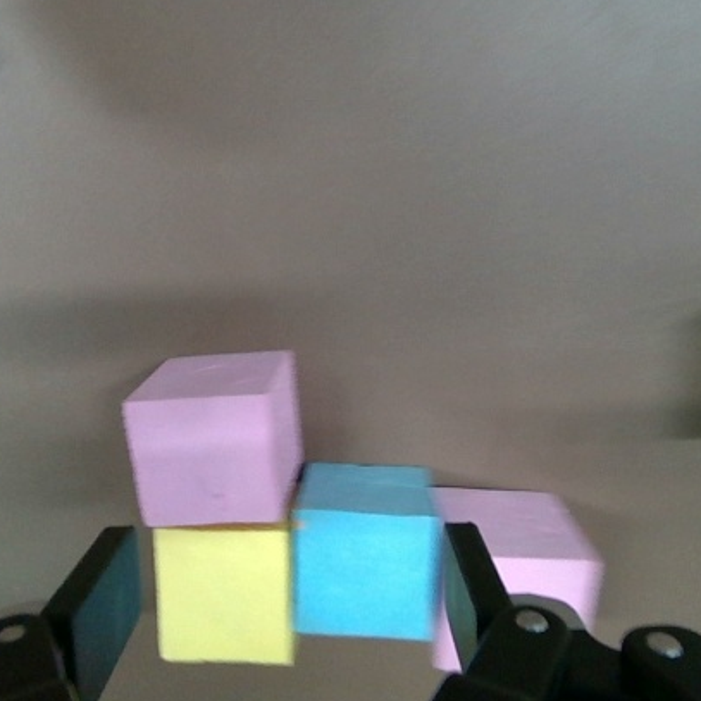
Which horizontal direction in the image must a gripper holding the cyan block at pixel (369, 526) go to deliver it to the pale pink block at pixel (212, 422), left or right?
Left
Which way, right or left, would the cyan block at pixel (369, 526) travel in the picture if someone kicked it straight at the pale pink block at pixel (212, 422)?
Left
